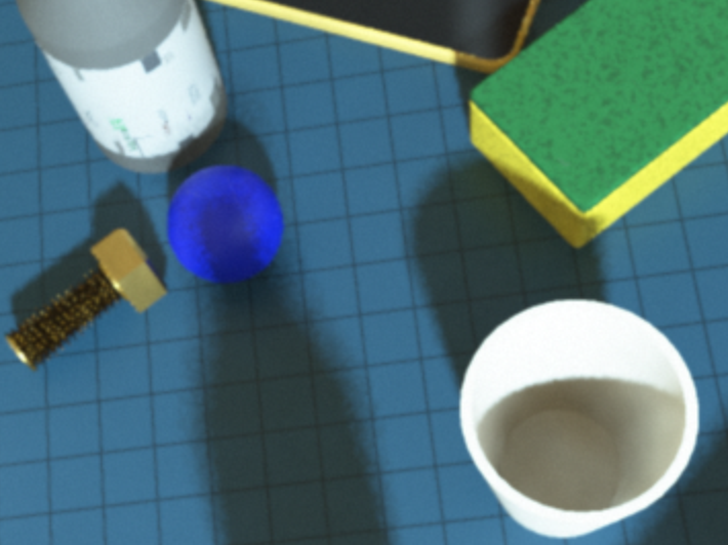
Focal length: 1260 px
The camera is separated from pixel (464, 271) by 50.2 centimeters.
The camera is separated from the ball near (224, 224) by 47.0 centimeters.
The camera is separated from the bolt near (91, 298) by 48.6 centimeters.
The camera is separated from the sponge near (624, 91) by 48.2 centimeters.
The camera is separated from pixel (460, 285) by 50.0 centimeters.
